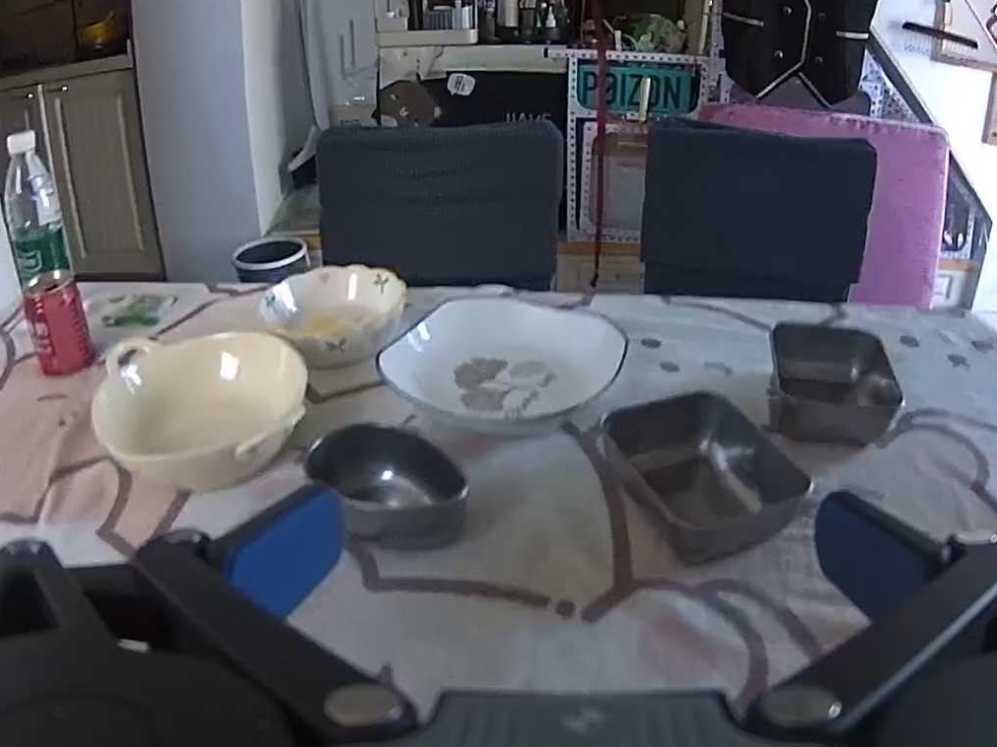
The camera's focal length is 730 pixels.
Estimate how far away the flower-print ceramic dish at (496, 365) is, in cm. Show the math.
Real size ≈ 19.4 cm
Edge pixels: (390, 345), (610, 385)
Size in the image = √((610 - 390)² + (385 - 345)²) = 224 px
Depth = focal length · real size / size in the image = 730 · 19.4 / 224 = 63.2 cm
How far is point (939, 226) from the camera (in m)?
1.98
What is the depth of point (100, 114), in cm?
206.9
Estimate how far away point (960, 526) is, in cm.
44.8
